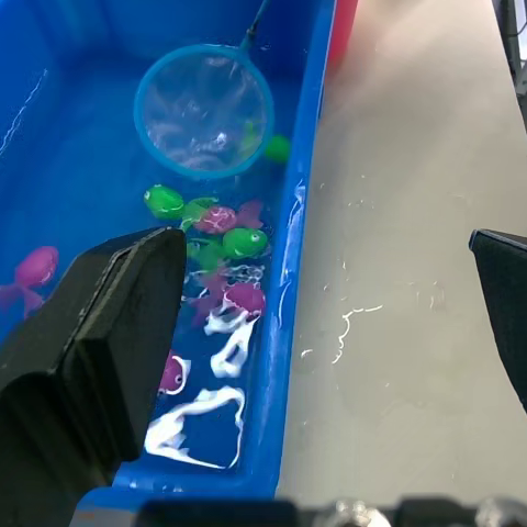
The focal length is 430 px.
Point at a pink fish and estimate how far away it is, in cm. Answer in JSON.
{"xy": [219, 220], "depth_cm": 23.3}
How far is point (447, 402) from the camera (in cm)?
22.7
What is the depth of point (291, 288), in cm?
16.4
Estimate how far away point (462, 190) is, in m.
0.32
